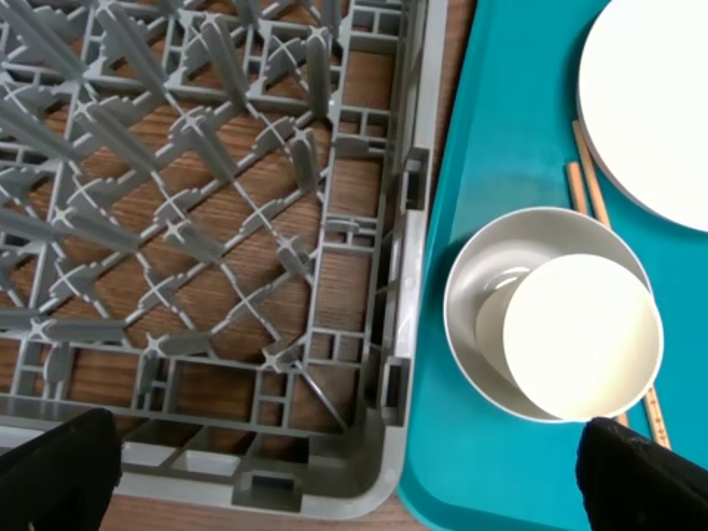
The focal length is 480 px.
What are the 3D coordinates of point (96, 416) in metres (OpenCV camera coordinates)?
(-0.048, 0.028, 0.088)

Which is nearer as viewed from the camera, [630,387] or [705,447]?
[630,387]

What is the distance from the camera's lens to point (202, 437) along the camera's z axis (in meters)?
0.268

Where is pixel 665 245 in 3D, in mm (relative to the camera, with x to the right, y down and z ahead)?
(209, -13, 321)

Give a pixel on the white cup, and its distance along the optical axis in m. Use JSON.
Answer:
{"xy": [581, 338], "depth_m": 0.244}

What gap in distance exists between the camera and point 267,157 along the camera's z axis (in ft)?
1.034

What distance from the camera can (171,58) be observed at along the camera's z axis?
311mm

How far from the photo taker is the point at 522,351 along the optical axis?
236 mm

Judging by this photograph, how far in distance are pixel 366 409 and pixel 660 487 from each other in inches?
7.76

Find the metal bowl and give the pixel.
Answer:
(483, 297)

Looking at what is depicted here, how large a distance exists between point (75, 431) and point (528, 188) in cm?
30.2

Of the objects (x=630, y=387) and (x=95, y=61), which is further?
(x=95, y=61)

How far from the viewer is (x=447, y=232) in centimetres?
31.4

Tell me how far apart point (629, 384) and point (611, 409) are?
16mm

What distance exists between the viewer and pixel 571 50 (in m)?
0.335

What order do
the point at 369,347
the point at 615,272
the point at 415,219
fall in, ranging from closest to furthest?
the point at 415,219 → the point at 615,272 → the point at 369,347

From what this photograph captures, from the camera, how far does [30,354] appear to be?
28.2 cm

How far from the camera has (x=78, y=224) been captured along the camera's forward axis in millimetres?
228

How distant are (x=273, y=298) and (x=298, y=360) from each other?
42 mm
